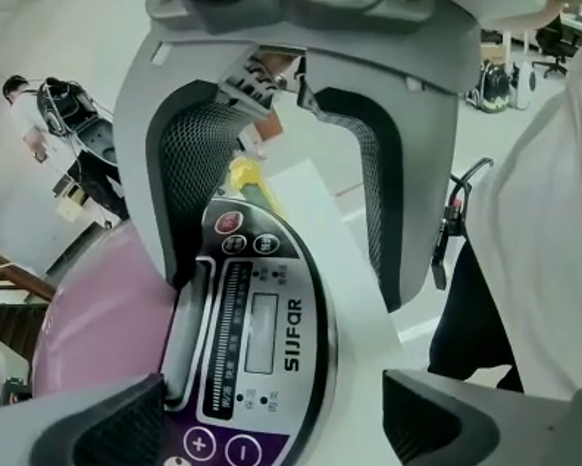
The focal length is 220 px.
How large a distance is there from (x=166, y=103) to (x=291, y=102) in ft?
11.10

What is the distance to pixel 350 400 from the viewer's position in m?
0.22

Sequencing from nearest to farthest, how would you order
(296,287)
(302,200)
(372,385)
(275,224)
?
(296,287) < (275,224) < (372,385) < (302,200)

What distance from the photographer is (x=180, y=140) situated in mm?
99

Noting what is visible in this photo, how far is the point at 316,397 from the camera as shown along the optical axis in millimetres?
80

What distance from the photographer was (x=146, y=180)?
0.310ft

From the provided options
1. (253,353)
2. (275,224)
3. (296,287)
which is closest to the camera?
(253,353)

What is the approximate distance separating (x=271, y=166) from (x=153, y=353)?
2100mm

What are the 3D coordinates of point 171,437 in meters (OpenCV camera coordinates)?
(-0.054, 0.092, 0.066)

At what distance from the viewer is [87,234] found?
265.9 cm

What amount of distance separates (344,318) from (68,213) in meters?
2.70

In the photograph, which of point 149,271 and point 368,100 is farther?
point 149,271

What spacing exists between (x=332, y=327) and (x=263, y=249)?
59 millimetres

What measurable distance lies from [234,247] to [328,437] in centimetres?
25.3

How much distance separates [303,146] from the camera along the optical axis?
6.879ft

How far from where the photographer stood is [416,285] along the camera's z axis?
0.10 metres

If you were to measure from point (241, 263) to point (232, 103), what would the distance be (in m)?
0.09

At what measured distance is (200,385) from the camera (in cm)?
8.1

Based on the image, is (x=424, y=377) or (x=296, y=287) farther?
(x=296, y=287)

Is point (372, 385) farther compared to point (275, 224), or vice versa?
point (372, 385)

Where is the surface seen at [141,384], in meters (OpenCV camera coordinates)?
(-0.053, 0.053, 0.057)

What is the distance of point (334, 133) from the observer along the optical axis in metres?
2.05

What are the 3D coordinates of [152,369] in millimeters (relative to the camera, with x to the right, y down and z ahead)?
(-69, 66, 84)
